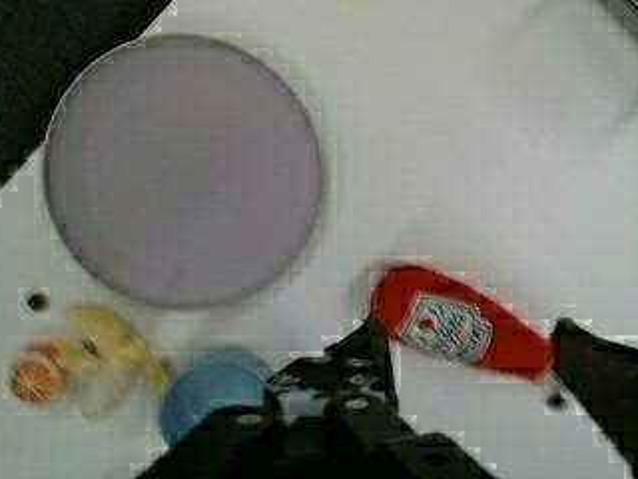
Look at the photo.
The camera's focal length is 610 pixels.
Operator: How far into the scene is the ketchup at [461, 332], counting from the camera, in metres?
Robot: 0.552 metres
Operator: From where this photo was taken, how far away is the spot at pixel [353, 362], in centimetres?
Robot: 13.4 centimetres
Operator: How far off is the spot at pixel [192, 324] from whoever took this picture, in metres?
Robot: 0.574 metres
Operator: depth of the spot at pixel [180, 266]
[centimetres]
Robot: 56.3 centimetres
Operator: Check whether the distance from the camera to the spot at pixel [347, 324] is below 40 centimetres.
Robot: No
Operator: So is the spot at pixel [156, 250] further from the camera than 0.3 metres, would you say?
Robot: Yes
